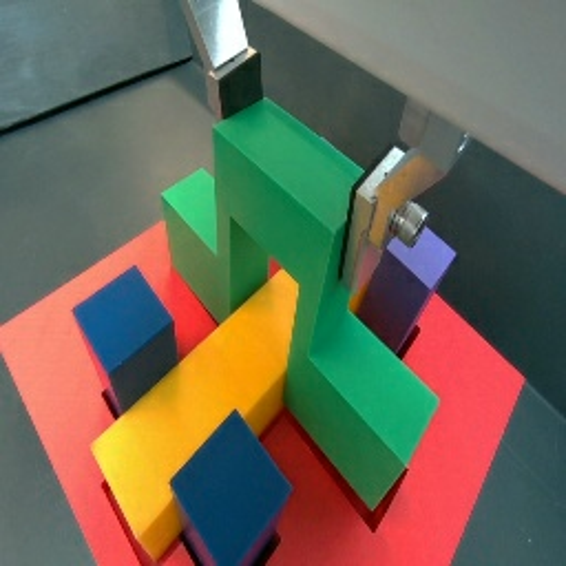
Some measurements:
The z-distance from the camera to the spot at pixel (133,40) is 41 centimeters.
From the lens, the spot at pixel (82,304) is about 14 centimeters away.
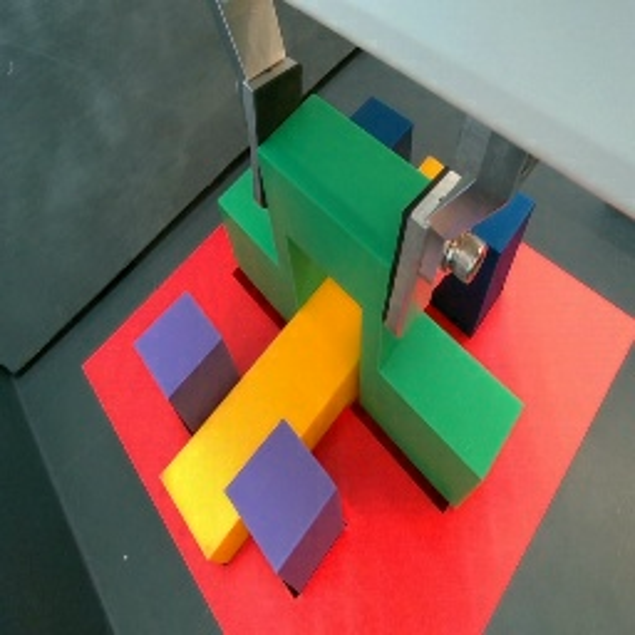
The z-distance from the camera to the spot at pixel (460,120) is 37 centimeters.
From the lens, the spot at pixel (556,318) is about 21 centimeters away.
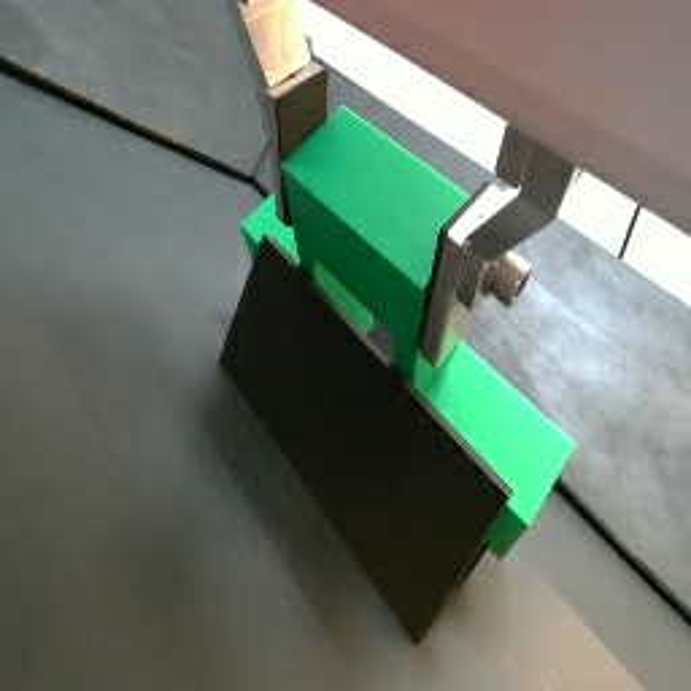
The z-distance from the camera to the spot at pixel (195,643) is 10 centimeters.
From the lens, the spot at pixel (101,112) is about 36 centimeters away.
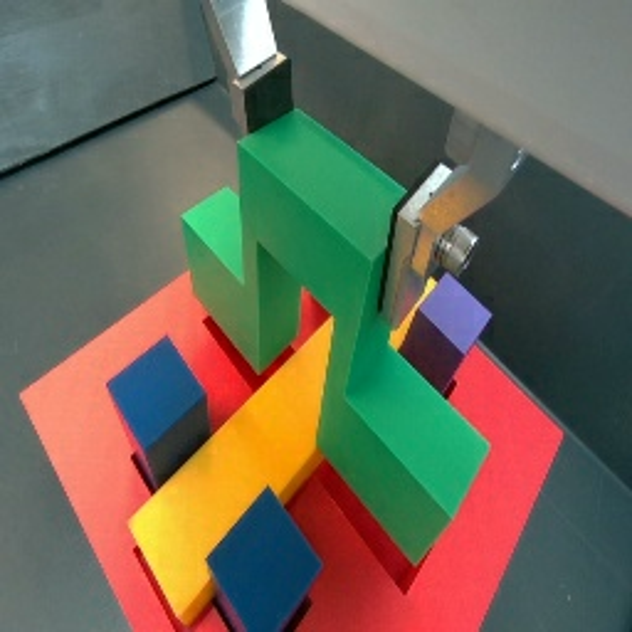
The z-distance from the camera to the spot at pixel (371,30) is 7 centimeters.
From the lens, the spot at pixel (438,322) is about 20 centimeters away.
